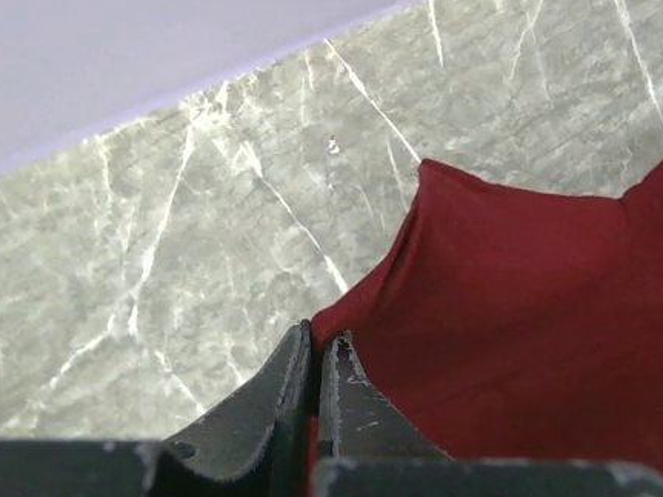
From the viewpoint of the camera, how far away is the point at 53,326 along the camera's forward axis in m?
0.418

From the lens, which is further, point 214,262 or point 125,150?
point 125,150

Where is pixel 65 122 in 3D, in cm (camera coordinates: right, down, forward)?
(-19.8, -9.3, 45.3)

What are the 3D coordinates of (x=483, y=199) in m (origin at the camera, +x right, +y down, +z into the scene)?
(0.087, -0.028, 0.343)

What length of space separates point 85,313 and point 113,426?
8.2 centimetres

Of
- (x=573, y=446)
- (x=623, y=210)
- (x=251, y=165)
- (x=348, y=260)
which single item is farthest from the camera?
(x=251, y=165)

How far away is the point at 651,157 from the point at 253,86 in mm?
299

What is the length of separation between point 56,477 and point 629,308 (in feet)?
1.204

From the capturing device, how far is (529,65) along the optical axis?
0.460m

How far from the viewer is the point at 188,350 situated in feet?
1.328

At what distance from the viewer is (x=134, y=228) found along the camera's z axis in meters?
0.438

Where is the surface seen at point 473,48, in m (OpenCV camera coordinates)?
(0.110, -0.155, 0.469)

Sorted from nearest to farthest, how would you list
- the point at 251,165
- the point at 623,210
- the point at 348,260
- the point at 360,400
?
the point at 360,400 → the point at 623,210 → the point at 348,260 → the point at 251,165

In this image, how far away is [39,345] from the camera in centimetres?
41.4

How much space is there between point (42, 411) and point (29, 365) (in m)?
0.034

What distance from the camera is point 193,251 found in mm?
429

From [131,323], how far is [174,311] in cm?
3.1

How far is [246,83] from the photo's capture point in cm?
47.3

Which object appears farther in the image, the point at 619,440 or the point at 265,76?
the point at 265,76

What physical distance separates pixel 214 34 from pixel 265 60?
52 millimetres

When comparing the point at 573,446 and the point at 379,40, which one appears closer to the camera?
the point at 573,446

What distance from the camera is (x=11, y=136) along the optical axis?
0.444 meters

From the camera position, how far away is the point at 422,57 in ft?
1.539
